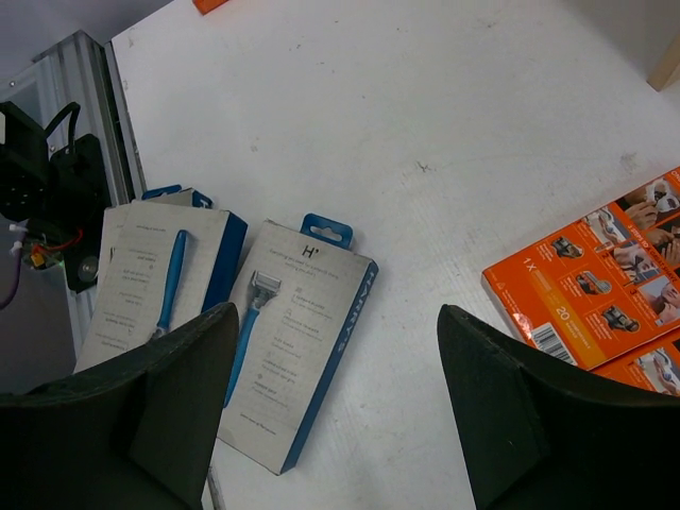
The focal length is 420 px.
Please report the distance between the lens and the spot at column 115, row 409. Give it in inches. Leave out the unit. 2.8
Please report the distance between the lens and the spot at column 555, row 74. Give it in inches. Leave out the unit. 15.3
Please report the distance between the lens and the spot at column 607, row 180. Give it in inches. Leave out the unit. 13.8
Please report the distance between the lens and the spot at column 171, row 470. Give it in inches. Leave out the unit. 3.7
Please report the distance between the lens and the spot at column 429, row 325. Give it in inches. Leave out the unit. 14.1
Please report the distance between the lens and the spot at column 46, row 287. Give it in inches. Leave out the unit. 19.2
